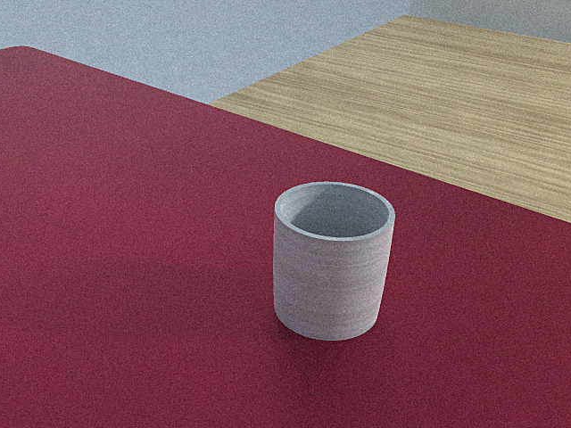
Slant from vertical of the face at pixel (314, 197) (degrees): 0
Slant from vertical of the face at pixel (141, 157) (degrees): 90
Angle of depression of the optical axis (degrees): 30
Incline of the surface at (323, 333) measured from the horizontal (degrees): 86
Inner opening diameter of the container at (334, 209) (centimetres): 3.9
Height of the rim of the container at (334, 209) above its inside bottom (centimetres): 4.2
